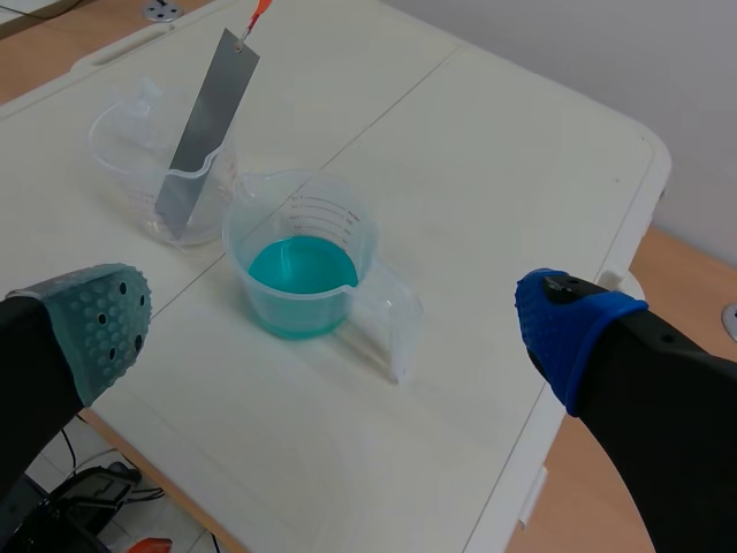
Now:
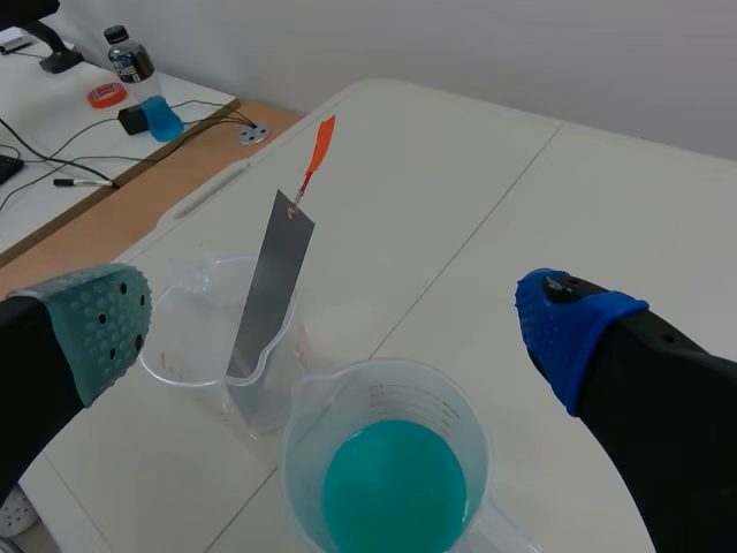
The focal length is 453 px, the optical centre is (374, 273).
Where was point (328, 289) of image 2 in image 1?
[251, 145]
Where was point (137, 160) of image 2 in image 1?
[20, 13]
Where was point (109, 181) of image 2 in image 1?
out of view
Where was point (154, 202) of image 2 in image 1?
[44, 64]
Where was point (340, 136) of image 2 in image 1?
[266, 17]
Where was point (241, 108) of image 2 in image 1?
out of view
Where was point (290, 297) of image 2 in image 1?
[230, 122]
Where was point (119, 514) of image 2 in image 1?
hidden
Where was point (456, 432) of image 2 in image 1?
[355, 236]
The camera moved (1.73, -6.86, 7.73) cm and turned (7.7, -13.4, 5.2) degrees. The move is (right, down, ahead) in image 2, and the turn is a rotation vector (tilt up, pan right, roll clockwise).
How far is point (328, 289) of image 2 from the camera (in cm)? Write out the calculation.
Same point in image 1: (251, 145)
Lens distortion: small
With the camera's turn undone = (251, 145) rotated by (-7.7, 13.4, -5.2) degrees = (354, 218)
Shift in y = 218 - 289 = -71 px
Pixels from centre = 218 - 273 = -55 px
Depth = (focal length * move down - pixels from centre * move ahead) / shift = (453 * (-6.86) - (-55) * 7.73) / (-71) = (-3107.58 - (-425.15)) / (-71) = -2682.43 / (-71) = 37.8 cm
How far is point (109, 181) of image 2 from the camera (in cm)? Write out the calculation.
Same point in image 1: out of view, so can't triangulate
Depth by eye: about 88.9 cm
